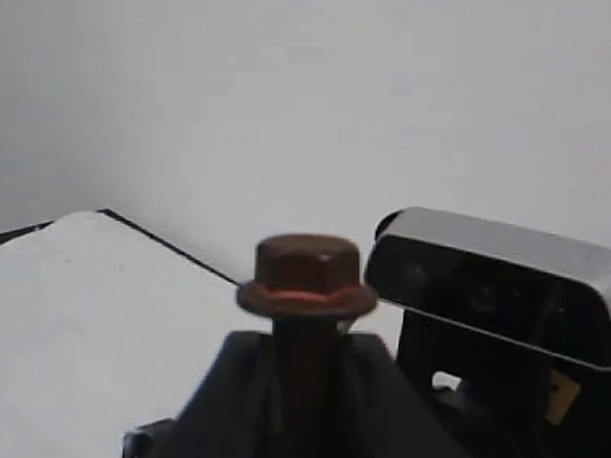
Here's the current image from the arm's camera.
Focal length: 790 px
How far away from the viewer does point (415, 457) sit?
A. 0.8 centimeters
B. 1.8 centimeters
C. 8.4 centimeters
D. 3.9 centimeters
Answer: C.
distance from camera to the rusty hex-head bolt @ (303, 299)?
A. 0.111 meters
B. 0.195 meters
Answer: A.
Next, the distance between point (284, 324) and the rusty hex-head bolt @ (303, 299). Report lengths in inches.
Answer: 0.2 inches
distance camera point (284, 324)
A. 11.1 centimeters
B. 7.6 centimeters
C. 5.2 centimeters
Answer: A.
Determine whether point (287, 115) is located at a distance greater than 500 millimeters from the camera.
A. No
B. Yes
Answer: B.
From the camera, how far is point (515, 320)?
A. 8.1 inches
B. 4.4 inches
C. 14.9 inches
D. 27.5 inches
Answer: A.
